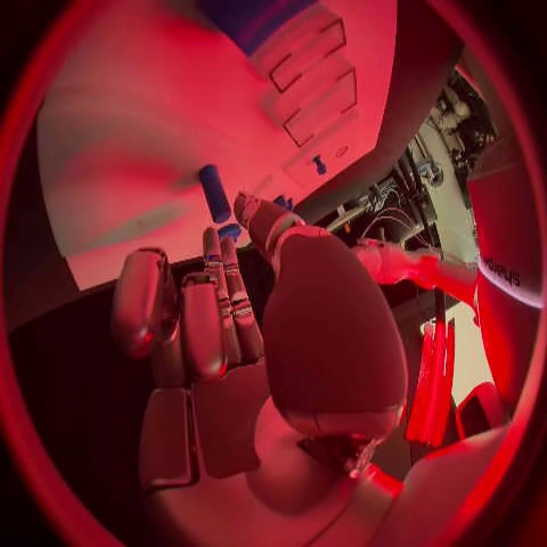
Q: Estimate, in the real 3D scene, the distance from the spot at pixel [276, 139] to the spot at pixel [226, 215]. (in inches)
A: 3.3 inches.
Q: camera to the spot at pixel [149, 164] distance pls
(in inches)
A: 3.1 inches.
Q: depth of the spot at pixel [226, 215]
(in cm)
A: 10.9 centimetres.
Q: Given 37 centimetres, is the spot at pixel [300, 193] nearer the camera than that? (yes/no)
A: Yes.
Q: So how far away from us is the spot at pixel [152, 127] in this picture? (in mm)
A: 61 millimetres.
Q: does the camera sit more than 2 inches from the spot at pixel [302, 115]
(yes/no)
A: Yes.
